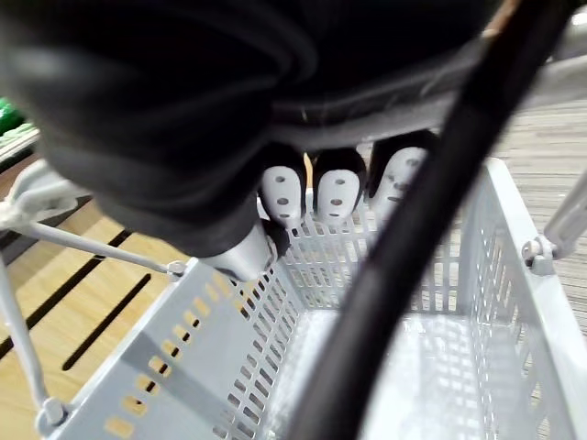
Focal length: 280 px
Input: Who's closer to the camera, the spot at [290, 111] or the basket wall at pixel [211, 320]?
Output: spot at [290, 111]
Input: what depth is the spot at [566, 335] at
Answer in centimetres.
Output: 10.5
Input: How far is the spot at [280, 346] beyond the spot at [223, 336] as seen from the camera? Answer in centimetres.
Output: 8.4
